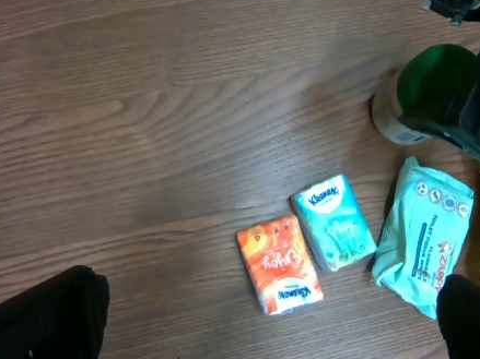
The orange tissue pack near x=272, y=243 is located twenty centimetres from the end effector's fingertips.
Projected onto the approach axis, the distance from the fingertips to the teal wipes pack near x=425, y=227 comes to nineteen centimetres.
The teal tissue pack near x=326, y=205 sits twenty-one centimetres from the gripper's fingertips.
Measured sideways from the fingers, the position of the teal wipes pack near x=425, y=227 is fourteen centimetres right.
